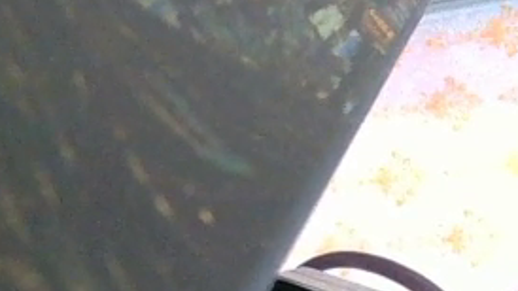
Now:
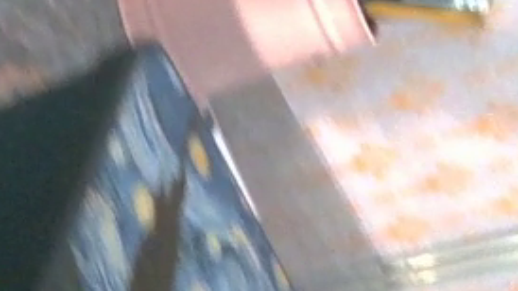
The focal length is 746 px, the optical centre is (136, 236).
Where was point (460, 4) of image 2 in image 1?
out of view
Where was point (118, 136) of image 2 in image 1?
out of view
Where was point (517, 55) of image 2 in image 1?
out of view
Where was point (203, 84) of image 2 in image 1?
out of view
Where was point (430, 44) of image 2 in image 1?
out of view
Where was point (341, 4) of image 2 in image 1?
out of view
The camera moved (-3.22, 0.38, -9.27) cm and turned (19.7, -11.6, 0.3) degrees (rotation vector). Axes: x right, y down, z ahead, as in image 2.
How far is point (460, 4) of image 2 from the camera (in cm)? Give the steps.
Same point in image 1: out of view, so can't triangulate
Depth by eye ~ 37.9 cm
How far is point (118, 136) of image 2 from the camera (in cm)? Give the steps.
Same point in image 1: out of view, so can't triangulate
Depth by eye ~ 18.5 cm
